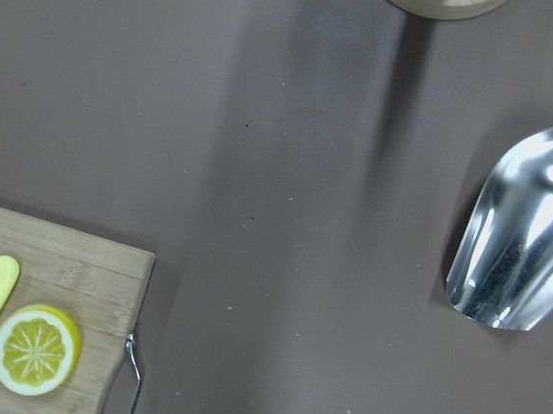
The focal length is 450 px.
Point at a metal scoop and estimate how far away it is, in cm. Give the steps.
Position in the image: (516, 264)
Endpoints: (513, 148), (513, 328)
Span in the image = 328 - 148 = 180 px
Real span ~ 12.9 cm
Depth = focal length * real span / span in the image = 450 * 12.9 / 180 = 32.2 cm
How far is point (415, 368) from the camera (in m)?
0.337
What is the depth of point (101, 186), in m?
0.352
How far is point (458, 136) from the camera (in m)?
0.347
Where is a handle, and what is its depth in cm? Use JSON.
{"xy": [2, 272], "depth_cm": 32.6}
